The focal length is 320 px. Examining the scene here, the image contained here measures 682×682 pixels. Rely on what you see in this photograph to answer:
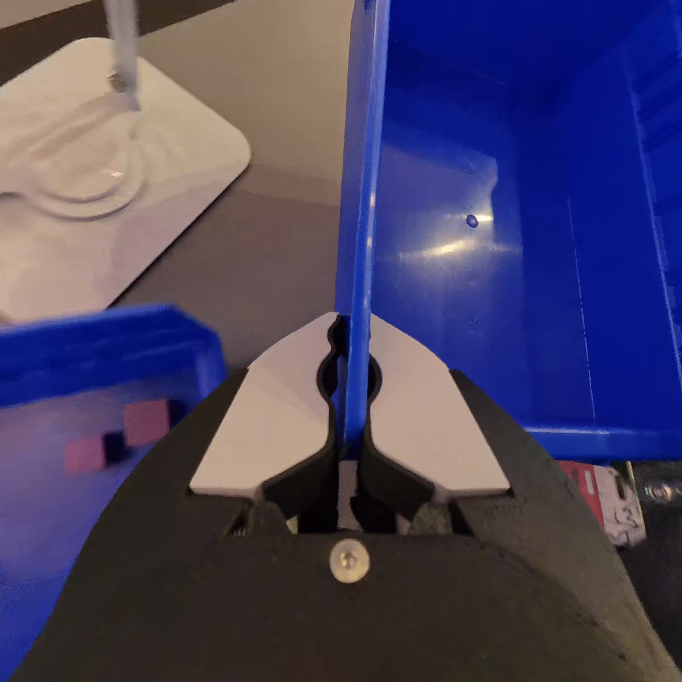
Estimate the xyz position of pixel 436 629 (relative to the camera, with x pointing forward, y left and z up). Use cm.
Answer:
(4.2, -1.3, -3.8)

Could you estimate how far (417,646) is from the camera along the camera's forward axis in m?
0.041

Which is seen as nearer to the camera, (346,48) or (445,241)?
(445,241)

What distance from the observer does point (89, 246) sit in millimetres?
243

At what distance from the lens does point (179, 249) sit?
261 millimetres

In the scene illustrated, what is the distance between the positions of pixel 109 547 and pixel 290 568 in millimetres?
32

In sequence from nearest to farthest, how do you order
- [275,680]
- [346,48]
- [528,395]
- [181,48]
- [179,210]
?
[275,680] → [528,395] → [179,210] → [181,48] → [346,48]

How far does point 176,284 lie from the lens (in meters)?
0.254

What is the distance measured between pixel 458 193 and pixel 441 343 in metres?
0.109

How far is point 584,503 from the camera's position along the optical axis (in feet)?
0.194

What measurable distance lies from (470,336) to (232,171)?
24.3cm

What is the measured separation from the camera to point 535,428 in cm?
14.4

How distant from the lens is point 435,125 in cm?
22.8

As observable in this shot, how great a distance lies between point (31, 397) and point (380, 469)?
0.813 ft

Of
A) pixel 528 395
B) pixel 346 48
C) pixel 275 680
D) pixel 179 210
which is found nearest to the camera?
pixel 275 680

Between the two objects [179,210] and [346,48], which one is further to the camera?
[346,48]

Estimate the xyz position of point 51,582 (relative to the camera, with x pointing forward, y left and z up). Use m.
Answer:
(0.200, 0.175, -0.146)

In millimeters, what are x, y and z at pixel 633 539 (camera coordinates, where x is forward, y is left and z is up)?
(234, -221, -149)

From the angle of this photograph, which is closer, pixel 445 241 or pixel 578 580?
pixel 578 580

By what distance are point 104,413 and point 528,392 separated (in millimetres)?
288

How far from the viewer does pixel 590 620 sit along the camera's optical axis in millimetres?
42

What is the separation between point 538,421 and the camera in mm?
206

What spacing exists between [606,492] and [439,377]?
0.837 feet
